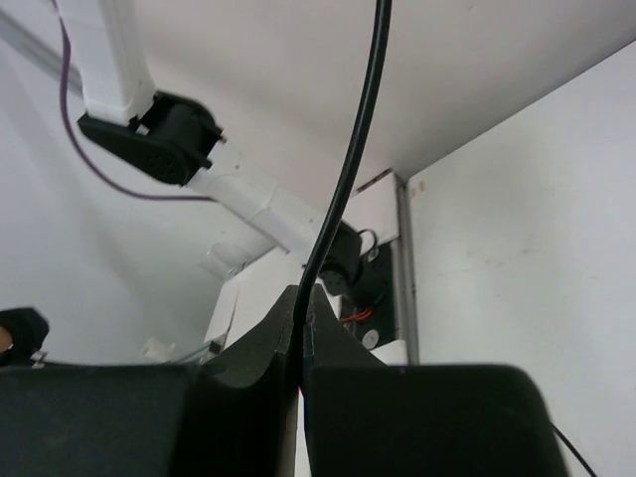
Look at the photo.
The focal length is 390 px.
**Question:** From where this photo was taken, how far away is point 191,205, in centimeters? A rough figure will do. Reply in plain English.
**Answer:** The depth of point 191,205 is 101 centimetres.

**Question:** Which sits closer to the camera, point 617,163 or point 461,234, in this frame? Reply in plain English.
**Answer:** Point 617,163 and point 461,234 differ in depth, and the closer of them is point 617,163.

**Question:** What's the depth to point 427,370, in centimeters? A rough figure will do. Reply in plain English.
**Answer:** The range from the camera to point 427,370 is 3 centimetres.

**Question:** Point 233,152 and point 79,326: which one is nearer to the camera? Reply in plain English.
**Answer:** The nearer to the camera, of point 233,152 and point 79,326, is point 233,152.

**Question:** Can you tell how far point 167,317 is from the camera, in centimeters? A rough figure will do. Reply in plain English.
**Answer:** The z-distance from the camera to point 167,317 is 138 centimetres.

